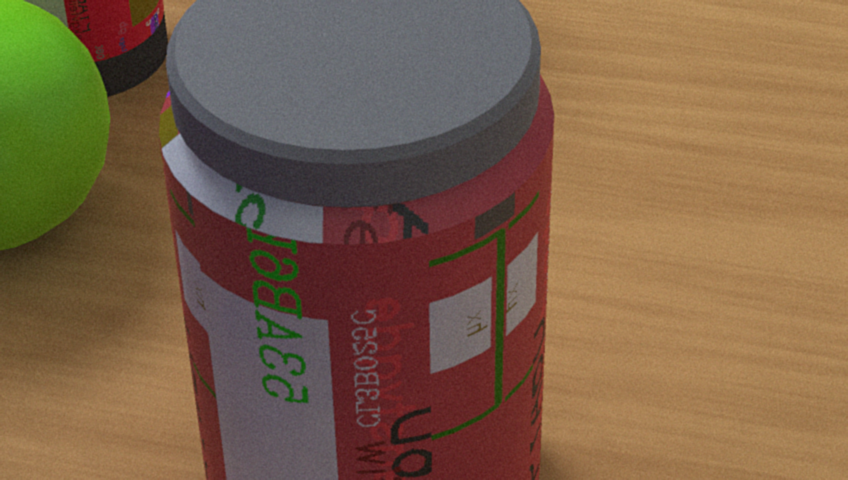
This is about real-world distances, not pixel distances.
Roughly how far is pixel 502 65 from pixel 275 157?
0.174 feet

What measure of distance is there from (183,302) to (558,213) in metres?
0.172

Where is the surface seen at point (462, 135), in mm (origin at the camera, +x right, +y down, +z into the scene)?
(8, -21, 369)

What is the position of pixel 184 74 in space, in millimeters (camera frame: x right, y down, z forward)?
(-50, -34, 384)

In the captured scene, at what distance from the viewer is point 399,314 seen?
387mm

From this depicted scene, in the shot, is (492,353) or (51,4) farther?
(51,4)

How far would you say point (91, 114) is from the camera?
0.531 meters

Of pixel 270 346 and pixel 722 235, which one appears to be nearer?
pixel 270 346

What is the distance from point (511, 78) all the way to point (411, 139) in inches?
1.13

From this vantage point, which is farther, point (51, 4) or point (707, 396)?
point (51, 4)

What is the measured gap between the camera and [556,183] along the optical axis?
575 mm

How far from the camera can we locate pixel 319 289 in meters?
0.382

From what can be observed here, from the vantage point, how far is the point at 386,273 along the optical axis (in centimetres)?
37.9

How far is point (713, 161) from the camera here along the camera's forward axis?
1.910ft

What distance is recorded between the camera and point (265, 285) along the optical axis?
15.21 inches

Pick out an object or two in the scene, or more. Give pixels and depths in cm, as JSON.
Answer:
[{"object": "jar", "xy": [361, 235], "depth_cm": 37.3}]

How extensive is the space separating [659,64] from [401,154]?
0.896 feet

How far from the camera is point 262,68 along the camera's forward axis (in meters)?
0.385
